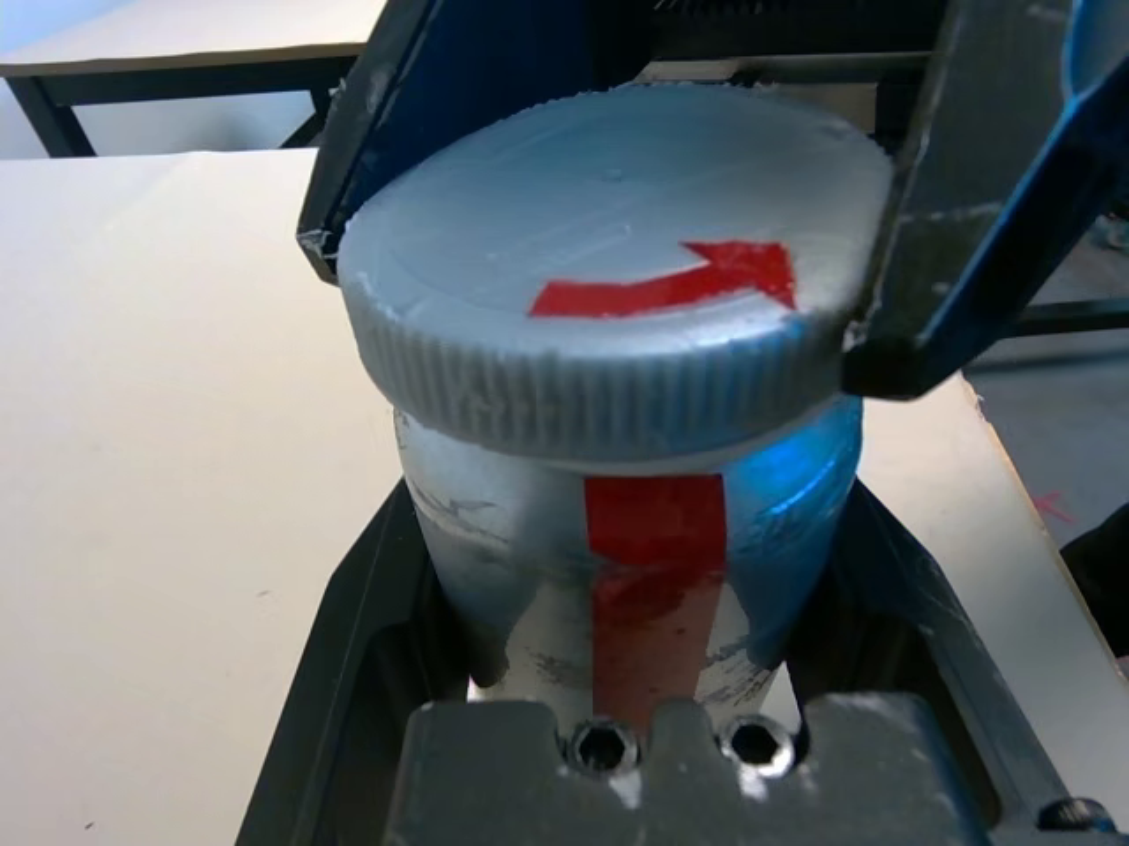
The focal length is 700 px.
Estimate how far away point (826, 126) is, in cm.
7.7
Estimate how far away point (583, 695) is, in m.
0.085
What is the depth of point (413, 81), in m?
0.085
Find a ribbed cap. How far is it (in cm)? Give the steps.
Location: (618, 277)
Edge pixels: (339, 273), (863, 273)
Size in pixels = 863 − 339 = 524 px
Actual size ≈ 4.8 cm
Distance from the camera = focal length × actual size / size in pixels = 700 × 4.8 / 524 = 6.4 cm
